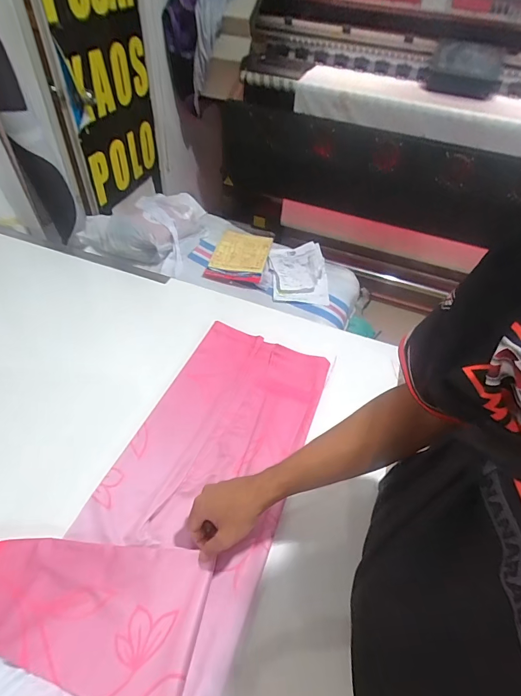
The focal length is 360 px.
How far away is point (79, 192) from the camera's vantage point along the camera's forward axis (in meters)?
1.545

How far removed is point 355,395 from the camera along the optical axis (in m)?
0.769

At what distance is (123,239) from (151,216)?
10.5cm

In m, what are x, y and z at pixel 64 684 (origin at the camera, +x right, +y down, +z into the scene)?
(-0.228, 0.389, 0.421)

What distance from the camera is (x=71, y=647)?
0.444m

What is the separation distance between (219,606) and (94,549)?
191mm

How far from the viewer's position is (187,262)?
108.7 cm

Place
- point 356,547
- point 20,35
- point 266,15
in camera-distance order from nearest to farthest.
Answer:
point 356,547
point 20,35
point 266,15

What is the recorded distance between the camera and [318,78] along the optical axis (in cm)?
161.2

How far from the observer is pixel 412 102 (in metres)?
1.507

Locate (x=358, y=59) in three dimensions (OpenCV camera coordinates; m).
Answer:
(0.437, -1.288, 1.623)

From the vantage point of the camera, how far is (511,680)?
0.627 feet

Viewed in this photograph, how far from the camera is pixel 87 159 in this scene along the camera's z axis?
1584 mm

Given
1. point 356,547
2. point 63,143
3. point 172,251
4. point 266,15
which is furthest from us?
point 266,15

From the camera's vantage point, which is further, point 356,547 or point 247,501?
point 356,547

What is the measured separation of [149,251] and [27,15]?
3.192ft

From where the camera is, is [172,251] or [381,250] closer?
[172,251]

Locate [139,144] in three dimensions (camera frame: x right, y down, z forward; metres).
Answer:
(-0.666, -1.117, 2.001)

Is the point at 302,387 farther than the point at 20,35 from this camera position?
No

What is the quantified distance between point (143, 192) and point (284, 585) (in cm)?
208.7

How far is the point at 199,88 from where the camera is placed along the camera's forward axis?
2031 millimetres

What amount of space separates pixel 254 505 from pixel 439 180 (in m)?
1.565

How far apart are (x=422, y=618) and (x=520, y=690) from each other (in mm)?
101
